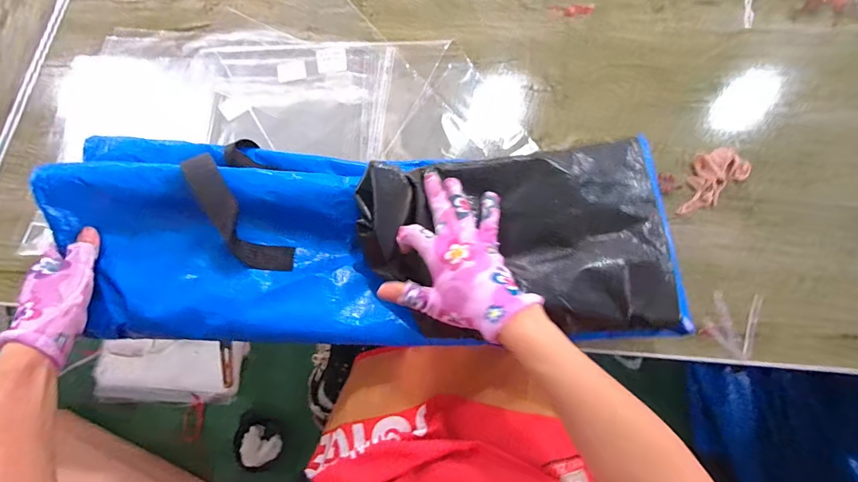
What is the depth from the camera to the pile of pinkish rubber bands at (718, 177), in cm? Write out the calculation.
Edges: (677, 213), (743, 158)
Physical size across the view ≈ 10.8 cm
Size in the image = √((743 - 677)² + (213 - 158)²) = 86 px
Focal length ≈ 400 px
Depth = focal length · physical size / size in the image = 400 · 10.8 / 86 = 50.2 cm
